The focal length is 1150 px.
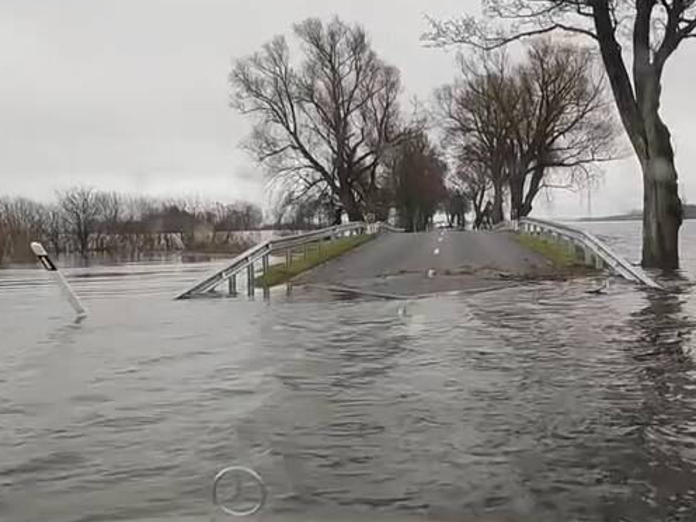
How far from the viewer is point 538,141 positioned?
62481 millimetres

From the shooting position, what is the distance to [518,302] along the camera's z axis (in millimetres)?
19930

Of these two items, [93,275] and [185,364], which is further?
[93,275]

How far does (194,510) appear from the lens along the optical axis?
6138 mm

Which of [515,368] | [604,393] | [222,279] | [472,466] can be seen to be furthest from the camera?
[222,279]

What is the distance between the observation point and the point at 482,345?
535 inches

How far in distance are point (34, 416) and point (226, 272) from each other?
13833 millimetres

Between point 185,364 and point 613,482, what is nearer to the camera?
point 613,482

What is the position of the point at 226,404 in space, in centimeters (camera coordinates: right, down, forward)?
(-103, 123, 991)

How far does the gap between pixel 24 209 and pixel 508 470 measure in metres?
40.2

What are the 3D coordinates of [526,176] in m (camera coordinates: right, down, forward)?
(10.74, -5.11, 69.04)

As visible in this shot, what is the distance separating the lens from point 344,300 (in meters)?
21.4

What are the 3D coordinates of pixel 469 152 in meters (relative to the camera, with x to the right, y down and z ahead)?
(7.99, -7.12, 75.95)

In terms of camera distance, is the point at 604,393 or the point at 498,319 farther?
the point at 498,319

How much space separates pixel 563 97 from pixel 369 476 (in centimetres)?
5527

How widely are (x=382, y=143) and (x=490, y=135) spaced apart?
21.8 ft

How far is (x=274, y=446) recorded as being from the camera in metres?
7.95

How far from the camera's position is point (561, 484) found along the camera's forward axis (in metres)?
6.47

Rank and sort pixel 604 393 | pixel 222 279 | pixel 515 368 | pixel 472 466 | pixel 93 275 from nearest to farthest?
1. pixel 472 466
2. pixel 604 393
3. pixel 515 368
4. pixel 222 279
5. pixel 93 275

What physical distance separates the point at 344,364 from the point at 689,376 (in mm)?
3664

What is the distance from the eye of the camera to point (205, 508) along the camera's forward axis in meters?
6.10

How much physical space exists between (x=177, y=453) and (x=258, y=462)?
0.69 metres

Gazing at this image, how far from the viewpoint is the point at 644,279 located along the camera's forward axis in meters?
21.9
